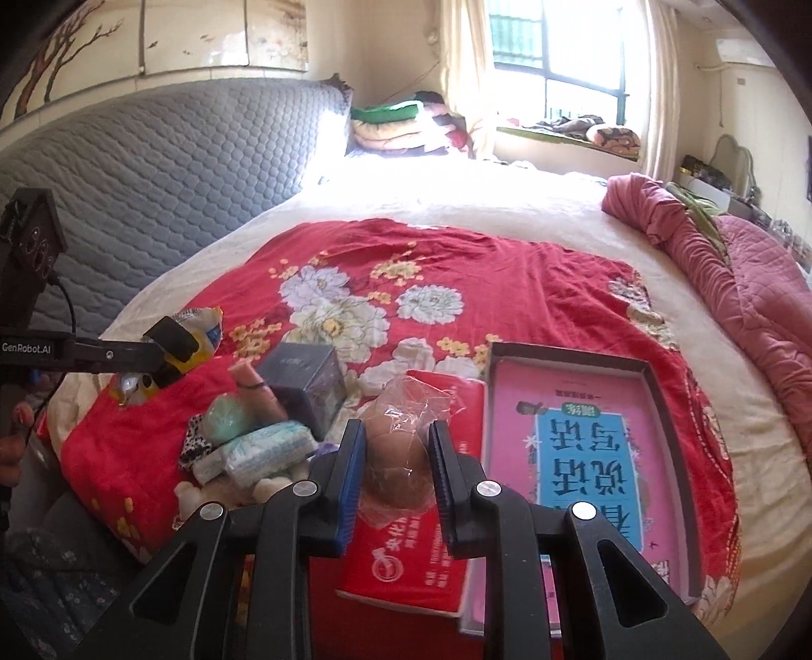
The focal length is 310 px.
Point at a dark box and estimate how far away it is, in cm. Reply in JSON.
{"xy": [303, 374], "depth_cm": 29.1}
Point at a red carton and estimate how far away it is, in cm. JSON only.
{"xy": [396, 567], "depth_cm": 14.1}
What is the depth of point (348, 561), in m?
0.145
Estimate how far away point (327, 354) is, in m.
0.315
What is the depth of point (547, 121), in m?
2.362
